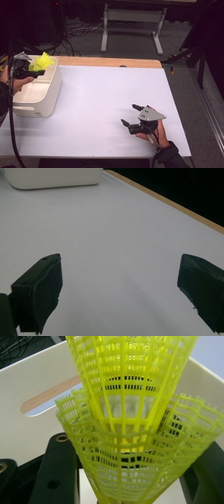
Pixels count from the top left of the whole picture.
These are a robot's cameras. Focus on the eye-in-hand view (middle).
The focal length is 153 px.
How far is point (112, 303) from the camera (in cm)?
17.3
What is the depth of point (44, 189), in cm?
36.8
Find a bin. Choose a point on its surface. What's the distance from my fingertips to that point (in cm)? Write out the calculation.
Where the fingertips would meet: pixel (118, 260), depth ≈ 11.2 cm
Bin: pixel (53, 177), depth ≈ 35.7 cm
Forward = object depth - fingertip depth = 35.7 - 11.2 = 24.5 cm
Right of the fingertips ≈ -13.4 cm
Down from the fingertips ≈ -18.2 cm
Total distance = √(forward² + right² + down²) = √(24.5² + (-13.4)² + (-18.2)²) = 33.3 cm
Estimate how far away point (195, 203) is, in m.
1.421
